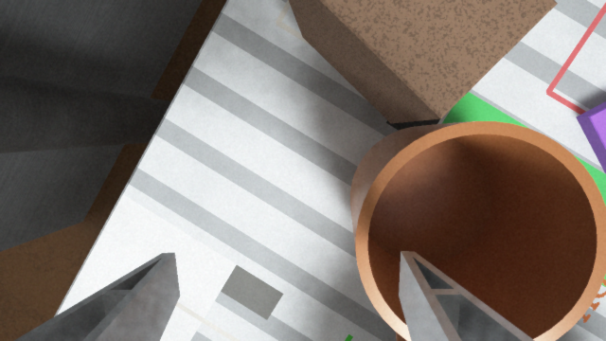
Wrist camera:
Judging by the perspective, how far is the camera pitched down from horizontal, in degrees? About 83°
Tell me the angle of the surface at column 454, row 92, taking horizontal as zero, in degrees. About 1°
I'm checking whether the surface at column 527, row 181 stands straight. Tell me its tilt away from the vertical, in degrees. About 1°
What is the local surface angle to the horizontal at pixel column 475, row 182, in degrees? About 0°
